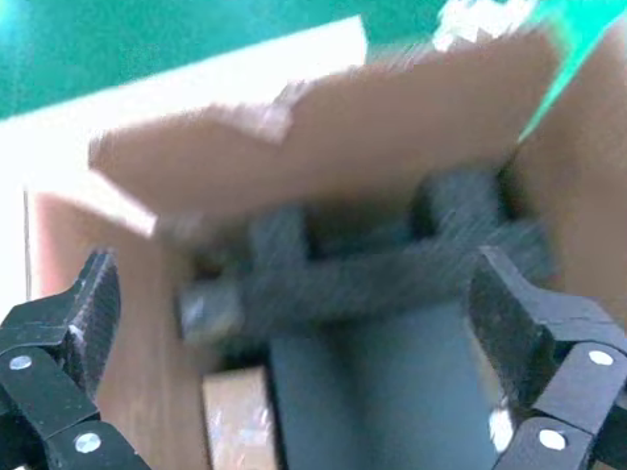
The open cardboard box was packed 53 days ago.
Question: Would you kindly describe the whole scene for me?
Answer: The view looks down into an open cardboard box holding dark, foam-like pieces, a flat dark panel and a small light brown item. Two black gripper fingers reach in from the left and right edges, and a green surface is visible behind the box. The image is rather blurry.

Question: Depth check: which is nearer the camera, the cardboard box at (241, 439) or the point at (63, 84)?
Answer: The cardboard box at (241, 439)

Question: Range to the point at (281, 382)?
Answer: About 427 mm

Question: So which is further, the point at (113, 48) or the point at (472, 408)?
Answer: The point at (113, 48)

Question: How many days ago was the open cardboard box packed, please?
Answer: 53 days ago

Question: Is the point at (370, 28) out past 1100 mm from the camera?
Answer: Nope

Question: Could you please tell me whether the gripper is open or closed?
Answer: It is open.

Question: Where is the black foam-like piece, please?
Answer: Inside the cardboard box.

